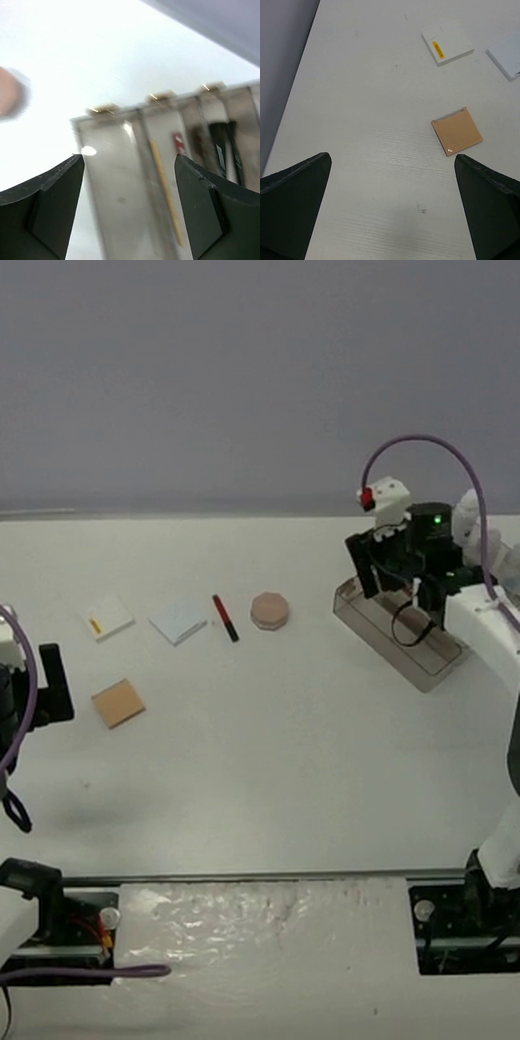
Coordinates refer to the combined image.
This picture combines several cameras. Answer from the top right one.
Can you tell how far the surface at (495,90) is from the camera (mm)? approx. 376 millimeters
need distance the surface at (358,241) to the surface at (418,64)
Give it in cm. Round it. approx. 33 centimeters
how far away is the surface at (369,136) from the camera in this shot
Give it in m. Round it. approx. 0.38 meters
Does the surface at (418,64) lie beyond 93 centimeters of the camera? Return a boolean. false
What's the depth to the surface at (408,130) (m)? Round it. approx. 0.37 meters
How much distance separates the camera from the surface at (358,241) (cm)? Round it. approx. 33 centimeters
